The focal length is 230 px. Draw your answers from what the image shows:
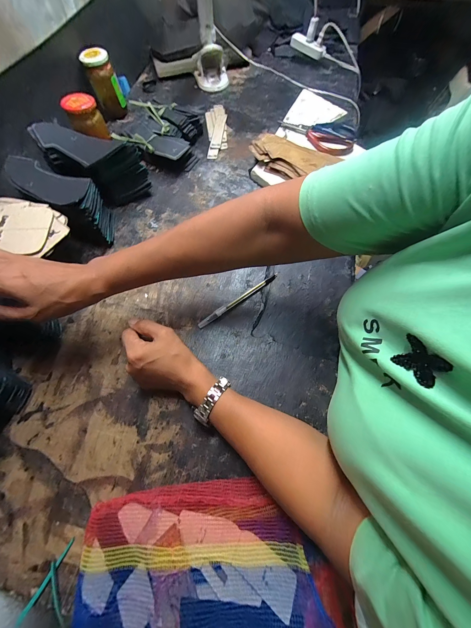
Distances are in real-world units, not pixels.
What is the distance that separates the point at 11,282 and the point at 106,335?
0.491 ft

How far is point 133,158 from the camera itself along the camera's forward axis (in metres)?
0.423

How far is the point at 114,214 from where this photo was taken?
46.5 cm

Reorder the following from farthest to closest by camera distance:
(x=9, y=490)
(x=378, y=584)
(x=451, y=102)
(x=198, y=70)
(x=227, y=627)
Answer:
(x=451, y=102), (x=198, y=70), (x=9, y=490), (x=227, y=627), (x=378, y=584)

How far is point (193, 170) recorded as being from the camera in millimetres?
515

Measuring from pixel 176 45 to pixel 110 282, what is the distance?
960 millimetres

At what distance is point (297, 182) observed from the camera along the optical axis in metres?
0.229

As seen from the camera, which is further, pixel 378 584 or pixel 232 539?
pixel 232 539

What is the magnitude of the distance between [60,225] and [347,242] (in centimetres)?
40.7

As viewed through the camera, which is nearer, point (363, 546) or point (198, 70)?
point (363, 546)

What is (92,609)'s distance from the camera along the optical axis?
234 millimetres

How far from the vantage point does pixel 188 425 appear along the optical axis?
313mm

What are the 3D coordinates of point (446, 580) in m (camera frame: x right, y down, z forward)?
(0.111, 0.140, 0.121)

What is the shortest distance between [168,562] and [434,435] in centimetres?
28.4

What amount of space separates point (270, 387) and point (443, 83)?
1.764m

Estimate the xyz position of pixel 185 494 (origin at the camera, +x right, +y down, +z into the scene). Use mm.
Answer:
(-59, 212, 273)

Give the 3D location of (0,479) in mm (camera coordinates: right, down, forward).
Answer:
(-297, 209, 292)

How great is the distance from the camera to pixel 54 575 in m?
0.252

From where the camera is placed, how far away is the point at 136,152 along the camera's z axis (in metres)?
0.420

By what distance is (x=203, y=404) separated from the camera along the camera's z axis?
0.277 metres

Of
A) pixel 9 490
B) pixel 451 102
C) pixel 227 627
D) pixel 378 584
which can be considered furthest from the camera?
pixel 451 102

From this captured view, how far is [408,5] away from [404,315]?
55.27 inches

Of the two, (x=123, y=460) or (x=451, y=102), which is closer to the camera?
(x=123, y=460)
